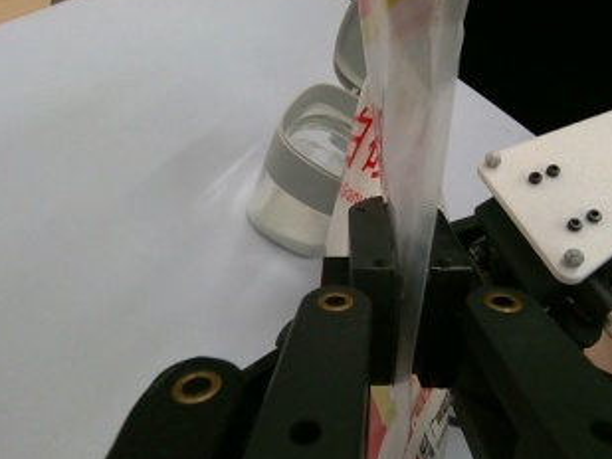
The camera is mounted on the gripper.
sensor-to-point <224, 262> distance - 31.9cm.
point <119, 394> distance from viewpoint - 26.1cm.
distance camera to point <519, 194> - 13.8cm.
